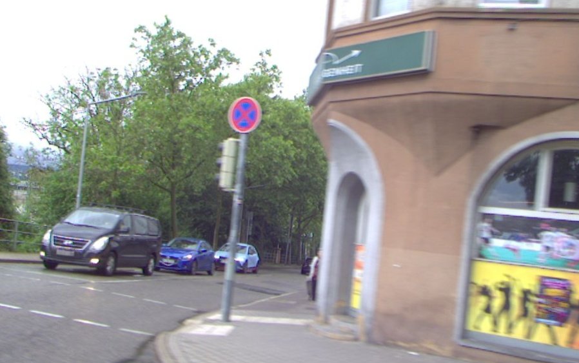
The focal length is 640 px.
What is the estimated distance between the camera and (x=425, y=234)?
8875 mm

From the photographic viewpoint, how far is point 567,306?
795cm

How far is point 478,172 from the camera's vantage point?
8.59 meters

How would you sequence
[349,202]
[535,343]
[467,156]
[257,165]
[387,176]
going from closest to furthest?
[535,343], [467,156], [387,176], [349,202], [257,165]

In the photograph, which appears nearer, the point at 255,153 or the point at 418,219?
the point at 418,219

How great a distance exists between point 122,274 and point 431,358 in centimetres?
1345

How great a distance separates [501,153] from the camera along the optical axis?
846 centimetres

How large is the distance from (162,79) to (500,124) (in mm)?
26713

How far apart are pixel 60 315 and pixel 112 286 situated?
554 centimetres

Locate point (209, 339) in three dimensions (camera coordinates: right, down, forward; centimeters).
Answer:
(-107, 205, 849)

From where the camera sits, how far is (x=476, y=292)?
8.61m

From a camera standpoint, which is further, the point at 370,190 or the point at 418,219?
the point at 370,190

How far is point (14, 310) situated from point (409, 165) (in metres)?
6.09

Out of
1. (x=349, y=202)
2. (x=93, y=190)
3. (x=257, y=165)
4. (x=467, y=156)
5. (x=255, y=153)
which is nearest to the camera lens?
(x=467, y=156)

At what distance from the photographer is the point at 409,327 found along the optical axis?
29.0 feet

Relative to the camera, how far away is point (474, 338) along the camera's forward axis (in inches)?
336

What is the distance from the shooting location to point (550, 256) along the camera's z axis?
26.5 ft

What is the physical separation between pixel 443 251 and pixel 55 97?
3694 cm

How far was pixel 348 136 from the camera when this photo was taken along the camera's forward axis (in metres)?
9.80

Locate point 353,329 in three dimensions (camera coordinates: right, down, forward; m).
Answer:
(0.99, 2.17, 9.62)

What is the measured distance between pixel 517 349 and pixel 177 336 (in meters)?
4.52

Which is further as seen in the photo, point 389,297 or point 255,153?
point 255,153

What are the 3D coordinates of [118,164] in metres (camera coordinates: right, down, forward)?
(-6.64, -0.60, 25.02)
